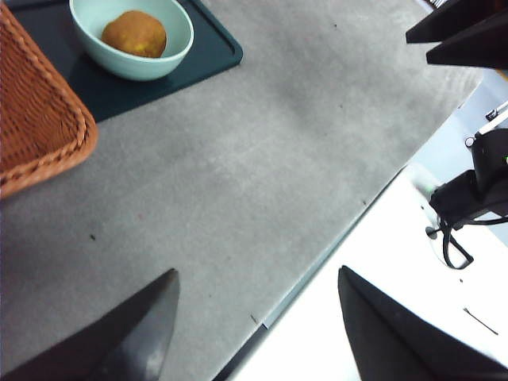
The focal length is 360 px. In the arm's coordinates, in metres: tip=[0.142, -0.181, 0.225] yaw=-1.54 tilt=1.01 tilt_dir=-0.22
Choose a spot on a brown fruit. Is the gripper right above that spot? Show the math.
Brown fruit: pixel (135, 32)
Going straight down, the gripper lands at: (162, 368)
Error right in the image ≈ -0.084 m
Error up in the image ≈ 0.299 m
Image right, in the arm's axes = (cos(yaw), sin(yaw)) = (cos(-1.54), sin(-1.54)) = (0.031, -1.000)
Image up, in the arm's axes = (-sin(yaw), cos(yaw)) = (1.000, 0.031)
Move = error right · image right + error up · image up = -0.084 · (0.031, -1.000) + 0.299 · (1.000, 0.031) = (0.296, 0.093) m
New position = tip + move = (0.142, -0.181) + (0.296, 0.093) = (0.438, -0.088) m
Distance to move = √(0.296² + 0.093²) = 0.310 m
Lined up (within 0.02 m)? 0.310 ≥ 0.02, so no
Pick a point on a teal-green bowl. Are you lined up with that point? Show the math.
Teal-green bowl: pixel (135, 70)
Going straight down, the gripper lands at: (162, 368)
Error right in the image ≈ -0.075 m
Error up in the image ≈ 0.256 m
Image right, in the arm's axes = (cos(yaw), sin(yaw)) = (cos(-1.54), sin(-1.54)) = (0.031, -1.000)
Image up, in the arm's axes = (-sin(yaw), cos(yaw)) = (1.000, 0.031)
Move = error right · image right + error up · image up = -0.075 · (0.031, -1.000) + 0.256 · (1.000, 0.031) = (0.254, 0.083) m
New position = tip + move = (0.142, -0.181) + (0.254, 0.083) = (0.396, -0.098) m
Distance to move = √(0.254² + 0.083²) = 0.267 m
Lined up (within 0.02 m)? 0.267 ≥ 0.02, so no
